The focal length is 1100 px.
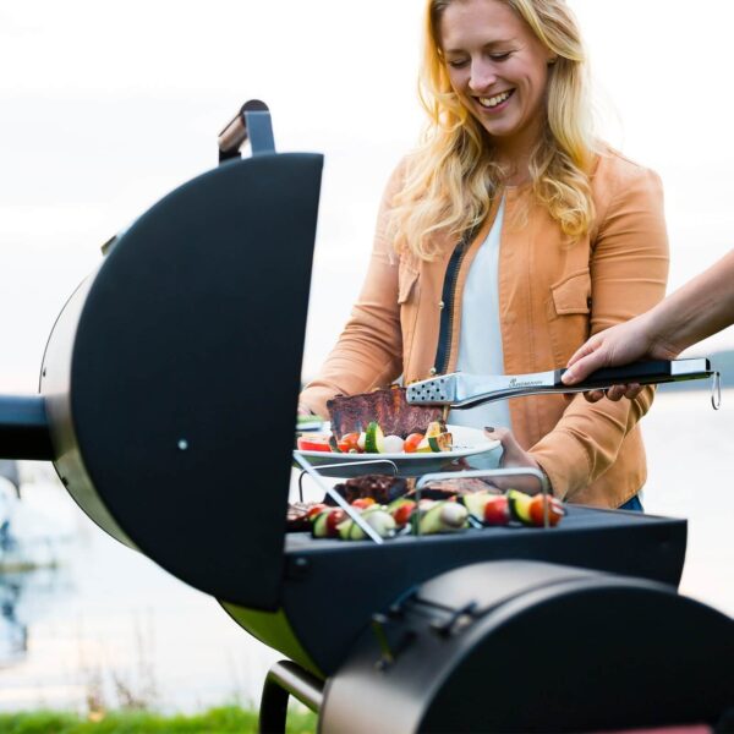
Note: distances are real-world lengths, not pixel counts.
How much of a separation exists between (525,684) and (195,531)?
15.9 inches

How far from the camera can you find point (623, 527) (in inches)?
56.2

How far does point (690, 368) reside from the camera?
1628 mm

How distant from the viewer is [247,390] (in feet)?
4.21

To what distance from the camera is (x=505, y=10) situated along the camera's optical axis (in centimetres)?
243

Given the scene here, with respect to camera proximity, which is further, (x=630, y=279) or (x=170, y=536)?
(x=630, y=279)

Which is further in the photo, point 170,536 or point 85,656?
point 85,656

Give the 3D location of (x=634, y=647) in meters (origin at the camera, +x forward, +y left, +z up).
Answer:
(1.18, -0.29, -0.30)

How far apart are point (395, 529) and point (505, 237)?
51.1 inches

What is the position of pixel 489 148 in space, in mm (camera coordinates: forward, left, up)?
(2707, -303, 538)

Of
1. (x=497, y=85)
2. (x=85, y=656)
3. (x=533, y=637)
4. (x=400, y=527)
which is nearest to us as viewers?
(x=533, y=637)

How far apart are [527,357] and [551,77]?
66 centimetres

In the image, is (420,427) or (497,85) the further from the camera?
(497,85)

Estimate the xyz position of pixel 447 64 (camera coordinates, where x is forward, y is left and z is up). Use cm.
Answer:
(253, -18, 70)

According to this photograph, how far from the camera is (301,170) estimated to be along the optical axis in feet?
4.35

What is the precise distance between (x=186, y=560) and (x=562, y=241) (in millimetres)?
1527

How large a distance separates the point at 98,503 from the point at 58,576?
4931mm

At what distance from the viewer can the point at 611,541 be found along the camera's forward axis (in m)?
1.42

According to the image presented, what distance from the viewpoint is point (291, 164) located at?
1.32m

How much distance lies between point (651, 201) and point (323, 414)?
904 mm

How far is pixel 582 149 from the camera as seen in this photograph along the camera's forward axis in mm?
2562

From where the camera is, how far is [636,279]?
246 centimetres

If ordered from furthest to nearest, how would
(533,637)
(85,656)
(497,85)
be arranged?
(85,656), (497,85), (533,637)
